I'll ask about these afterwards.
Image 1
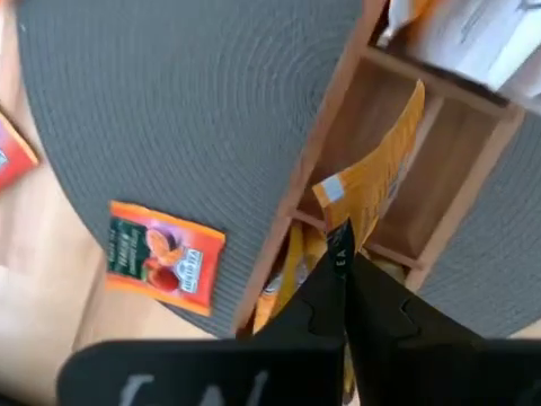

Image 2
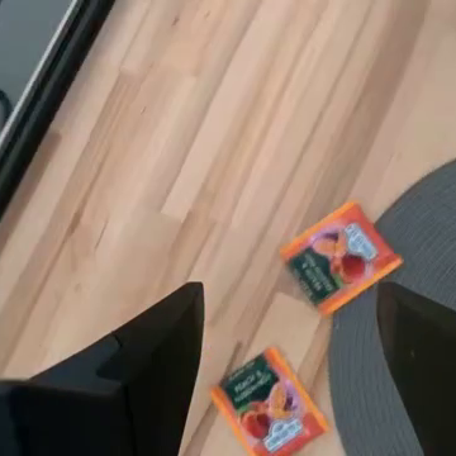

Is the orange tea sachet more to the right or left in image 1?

left

